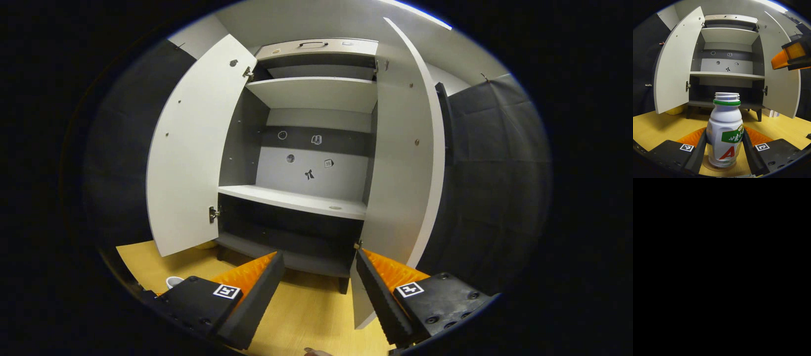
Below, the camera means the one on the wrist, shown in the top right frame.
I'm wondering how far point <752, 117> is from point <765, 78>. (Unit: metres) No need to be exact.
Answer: My estimate is 0.34 metres.
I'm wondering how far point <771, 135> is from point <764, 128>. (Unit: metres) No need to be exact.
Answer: My estimate is 0.08 metres.
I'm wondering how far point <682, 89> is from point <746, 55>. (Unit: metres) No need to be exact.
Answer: My estimate is 0.68 metres.
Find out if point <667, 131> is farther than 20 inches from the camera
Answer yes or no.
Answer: no
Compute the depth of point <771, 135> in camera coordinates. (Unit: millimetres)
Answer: The camera is 278 millimetres from point <771, 135>.
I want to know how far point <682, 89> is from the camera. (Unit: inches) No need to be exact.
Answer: It's roughly 15 inches from the lens.
